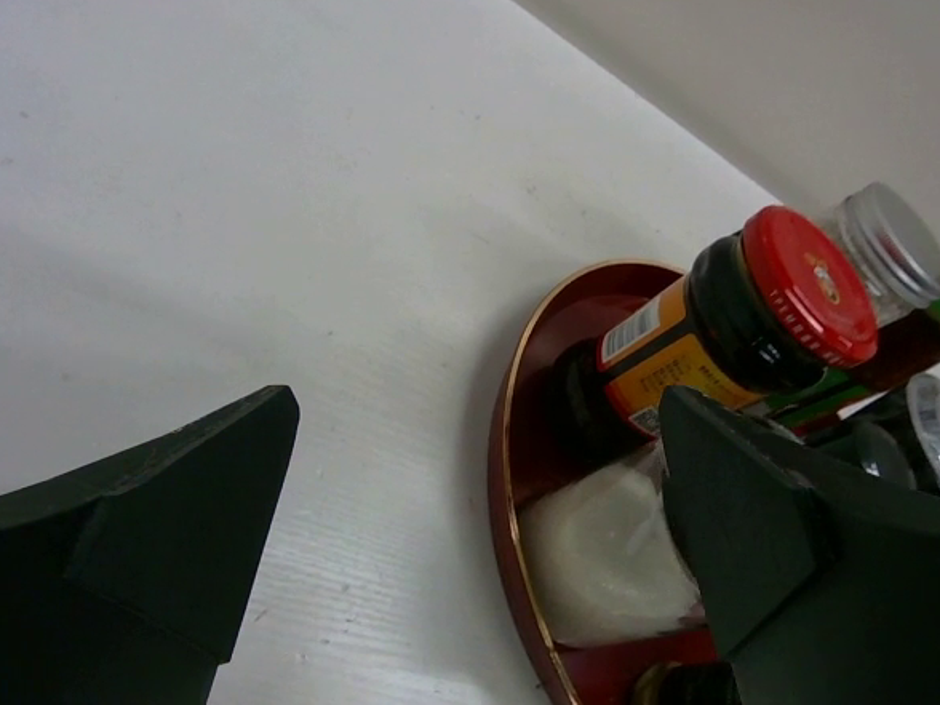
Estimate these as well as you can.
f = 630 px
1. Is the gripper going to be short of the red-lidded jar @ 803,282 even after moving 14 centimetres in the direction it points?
No.
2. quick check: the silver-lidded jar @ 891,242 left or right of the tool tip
Right.
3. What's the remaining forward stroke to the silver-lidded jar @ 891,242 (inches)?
4.2 inches.
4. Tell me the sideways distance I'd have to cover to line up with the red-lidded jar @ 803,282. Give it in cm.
Right by 11.0 centimetres.
